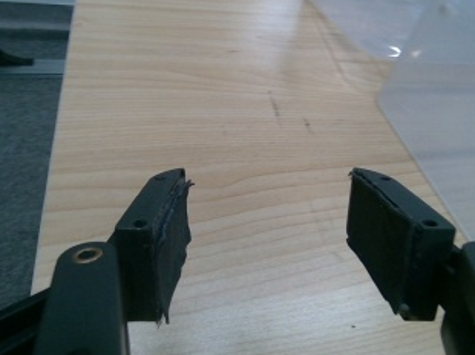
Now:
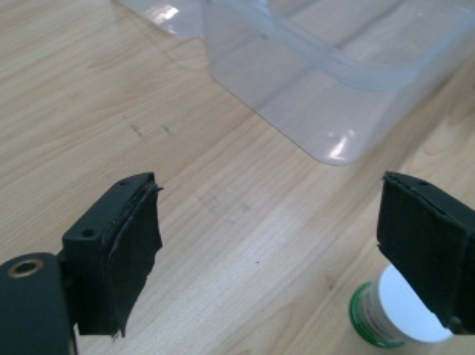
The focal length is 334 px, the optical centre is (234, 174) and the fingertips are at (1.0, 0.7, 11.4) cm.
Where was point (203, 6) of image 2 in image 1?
[423, 19]
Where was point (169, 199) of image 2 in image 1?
[278, 191]
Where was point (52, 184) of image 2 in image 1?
[167, 110]
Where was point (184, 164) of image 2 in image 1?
[311, 166]
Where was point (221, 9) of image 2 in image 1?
[453, 32]
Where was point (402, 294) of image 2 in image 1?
out of view
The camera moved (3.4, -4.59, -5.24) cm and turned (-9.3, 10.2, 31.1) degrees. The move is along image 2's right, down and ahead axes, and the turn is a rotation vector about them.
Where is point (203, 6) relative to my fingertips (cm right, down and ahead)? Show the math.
Match in image 1: (423, 19)
Lens distortion: small
Without the rotation = (423, 19) rotated by (9.3, -10.2, -31.1) degrees = (246, -106)
Shift in y = -106 − 6 = -112 px
Pixels from centre = -106 − 174 = -280 px
Depth = (focal length × move down − pixels from centre × move ahead) ÷ shift = (334 × (-4.59) − (-280) × (-5.24)) ÷ (-112) = (-1533.06 − 1467.2) ÷ (-112) = -3000.26 ÷ (-112) = 26.8 cm
Right of the camera ≈ -2.6 cm
Down from the camera ≈ -13.6 cm
From the fingertips = (right, down, depth) − fingertips = (-2.6, -13.6, 26.8) − (1.0, 0.7, 11.4) = (-3.6, -14.3, 15.4) cm
Between the fingers? no
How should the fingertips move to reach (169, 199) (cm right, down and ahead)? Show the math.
Match in image 1: (278, 191)
Lens distortion: small
Without the rotation = (278, 191) rotated by (9.3, -10.2, -31.1) degrees = (209, 130)
Shift in y = 130 − 199 = -69 px
Pixels from centre = 130 − 174 = -44 px
Depth = (focal length × move down − pixels from centre × move ahead) ÷ shift = (334 × (-4.59) − (-44) × (-5.24)) ÷ (-69) = (-1533.06 − 230.56) ÷ (-69) = -1763.62 ÷ (-69) = 25.6 cm
Right of the camera = (x − centre x) × depth ÷ focal length = (169 − 234) × 25.6 ÷ 334 = -5.0 cm
Down from the camera = (y − centre y) × depth ÷ focal length = (199 − 174) × 25.6 ÷ 334 = 1.9 cm
From the fingertips = (right, down, depth) − fingertips = (-5.0, 1.9, 25.6) − (1.0, 0.7, 11.4) = (-6.0, 1.2, 14.2) cm
Between the fingers? no
